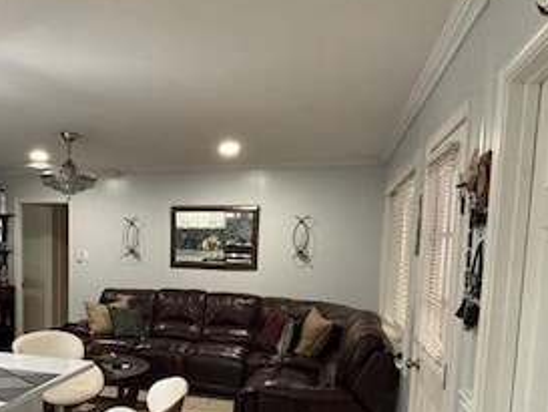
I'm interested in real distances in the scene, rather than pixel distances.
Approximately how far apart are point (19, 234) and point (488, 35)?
6.09 metres

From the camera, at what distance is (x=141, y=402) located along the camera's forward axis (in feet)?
14.9

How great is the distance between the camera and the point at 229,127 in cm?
431

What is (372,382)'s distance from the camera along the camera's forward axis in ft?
12.0

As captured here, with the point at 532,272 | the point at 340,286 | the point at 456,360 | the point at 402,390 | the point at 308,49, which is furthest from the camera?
the point at 340,286

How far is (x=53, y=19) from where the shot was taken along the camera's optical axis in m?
2.17

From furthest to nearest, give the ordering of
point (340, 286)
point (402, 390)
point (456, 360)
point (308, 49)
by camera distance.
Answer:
1. point (340, 286)
2. point (402, 390)
3. point (308, 49)
4. point (456, 360)

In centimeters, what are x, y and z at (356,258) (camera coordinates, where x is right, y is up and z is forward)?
(80, -60, 595)

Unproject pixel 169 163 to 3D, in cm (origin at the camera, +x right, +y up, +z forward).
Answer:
(-121, 45, 600)

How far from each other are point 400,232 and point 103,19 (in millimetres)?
3335

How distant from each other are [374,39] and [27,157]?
14.1ft

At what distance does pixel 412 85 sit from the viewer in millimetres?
3370

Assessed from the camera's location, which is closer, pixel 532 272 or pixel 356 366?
pixel 532 272

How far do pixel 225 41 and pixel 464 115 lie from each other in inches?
40.9

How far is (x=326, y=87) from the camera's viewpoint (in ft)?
11.0

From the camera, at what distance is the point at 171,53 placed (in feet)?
8.68

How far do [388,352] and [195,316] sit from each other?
9.02ft

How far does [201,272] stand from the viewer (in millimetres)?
6204

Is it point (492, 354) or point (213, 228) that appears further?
point (213, 228)

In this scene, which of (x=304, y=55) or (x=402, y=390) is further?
(x=402, y=390)

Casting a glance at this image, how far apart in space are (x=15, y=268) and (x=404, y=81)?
5.32 m

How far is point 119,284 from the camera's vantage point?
636 centimetres

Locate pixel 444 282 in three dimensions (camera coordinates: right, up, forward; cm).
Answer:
(75, -38, 269)
